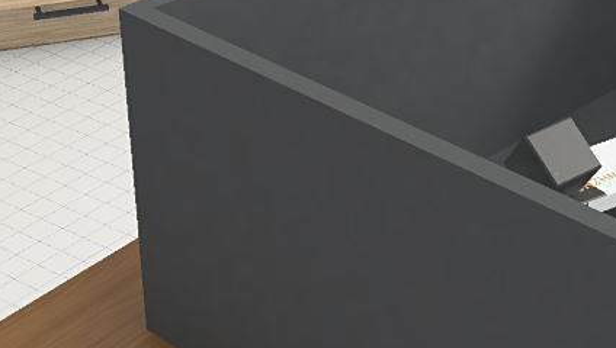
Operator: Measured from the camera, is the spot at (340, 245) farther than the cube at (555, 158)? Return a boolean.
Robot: false
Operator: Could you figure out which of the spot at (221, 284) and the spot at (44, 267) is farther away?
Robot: the spot at (44, 267)
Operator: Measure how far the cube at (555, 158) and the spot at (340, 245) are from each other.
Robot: approx. 17.0 cm
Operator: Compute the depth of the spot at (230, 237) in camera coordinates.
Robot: approx. 72.1 cm
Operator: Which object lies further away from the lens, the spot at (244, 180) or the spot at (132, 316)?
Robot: the spot at (132, 316)
